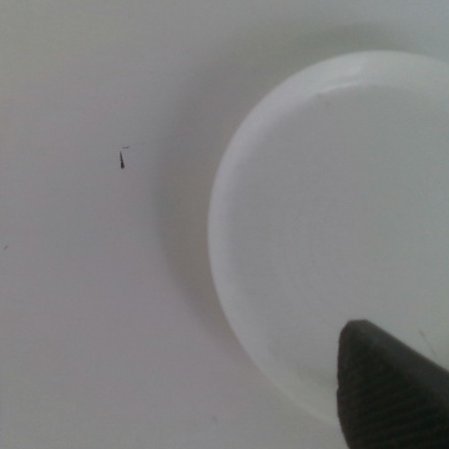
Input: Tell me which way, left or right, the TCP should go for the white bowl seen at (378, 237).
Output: Right.
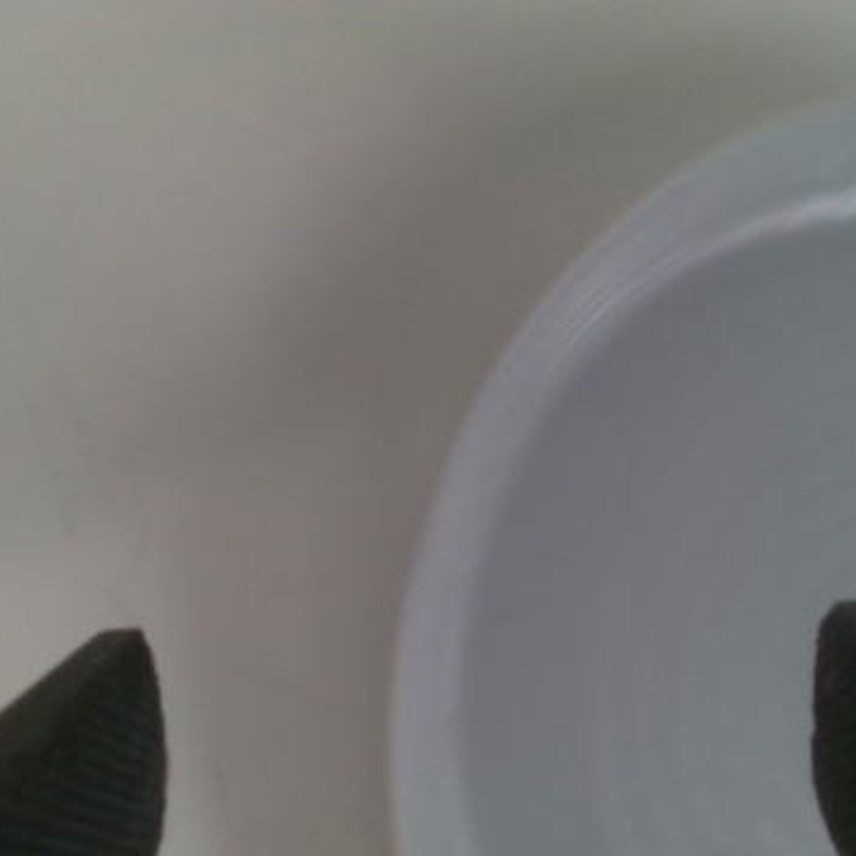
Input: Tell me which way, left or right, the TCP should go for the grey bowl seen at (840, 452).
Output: Right.
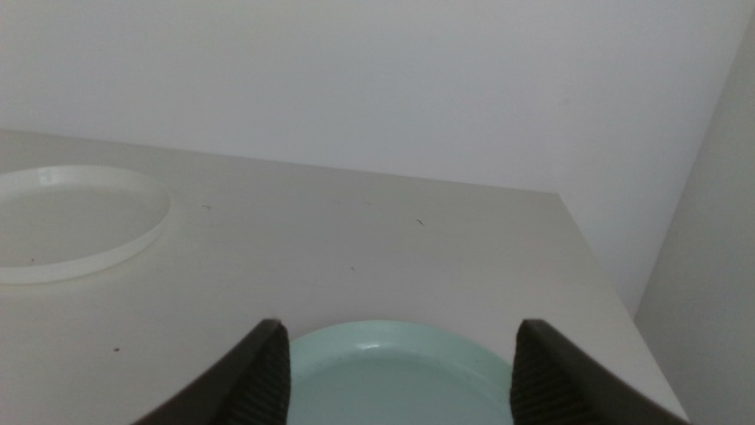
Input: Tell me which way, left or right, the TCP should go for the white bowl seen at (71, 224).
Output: Left.
